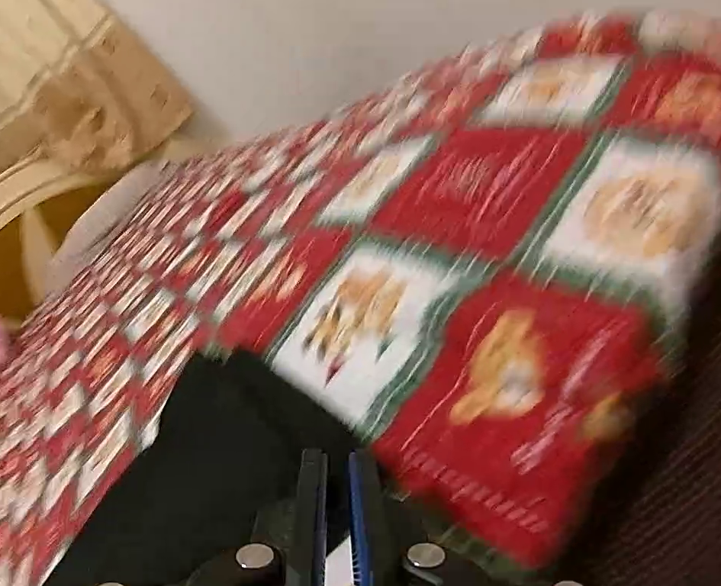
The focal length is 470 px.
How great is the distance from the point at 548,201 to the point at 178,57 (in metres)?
1.956

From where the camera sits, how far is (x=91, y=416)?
44.5 centimetres

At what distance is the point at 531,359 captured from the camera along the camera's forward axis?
13.5cm

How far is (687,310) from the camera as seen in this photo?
0.368 feet

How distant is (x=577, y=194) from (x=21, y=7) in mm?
2128

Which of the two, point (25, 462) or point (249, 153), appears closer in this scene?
point (25, 462)

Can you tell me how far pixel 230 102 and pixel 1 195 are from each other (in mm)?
1005

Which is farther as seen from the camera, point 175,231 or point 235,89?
point 235,89

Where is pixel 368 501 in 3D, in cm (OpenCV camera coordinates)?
(0.2, 4.3, 9.2)

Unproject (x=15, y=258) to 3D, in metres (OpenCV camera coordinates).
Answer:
(-1.315, -0.170, 1.457)

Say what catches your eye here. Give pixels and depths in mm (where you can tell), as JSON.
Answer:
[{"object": "quilt", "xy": [516, 242], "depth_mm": 173}, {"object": "pants", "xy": [203, 462]}]

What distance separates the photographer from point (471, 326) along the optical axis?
158 mm

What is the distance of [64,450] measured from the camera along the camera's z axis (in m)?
0.430

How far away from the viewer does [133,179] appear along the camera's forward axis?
1.516 m

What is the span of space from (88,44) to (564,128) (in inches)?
76.72

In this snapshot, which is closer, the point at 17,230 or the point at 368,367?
the point at 368,367

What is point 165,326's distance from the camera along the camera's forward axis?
1.656ft

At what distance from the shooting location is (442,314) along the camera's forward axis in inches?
6.72
